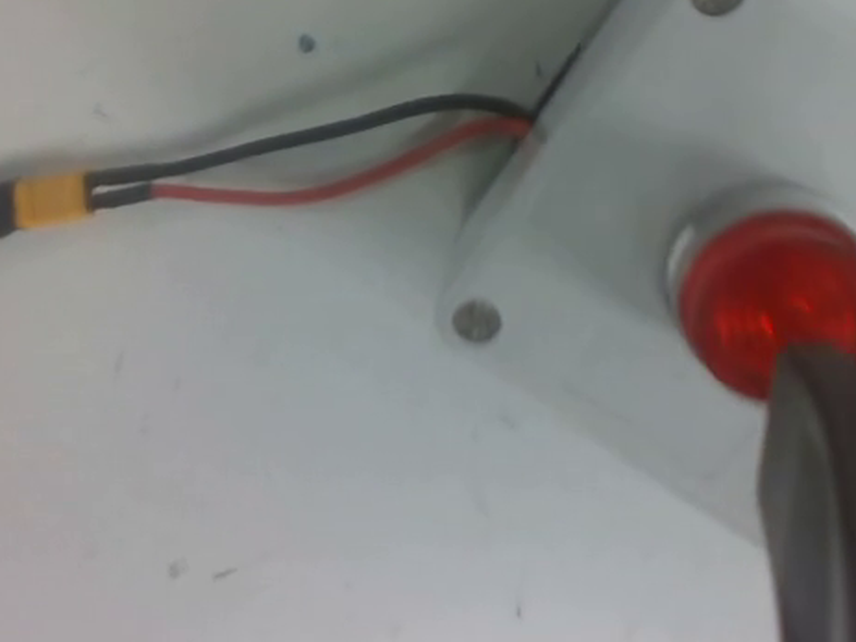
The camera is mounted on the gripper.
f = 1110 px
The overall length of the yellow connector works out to 0.6 in.
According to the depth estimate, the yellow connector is 9.5 in from the camera.
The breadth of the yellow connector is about 0.4 in.
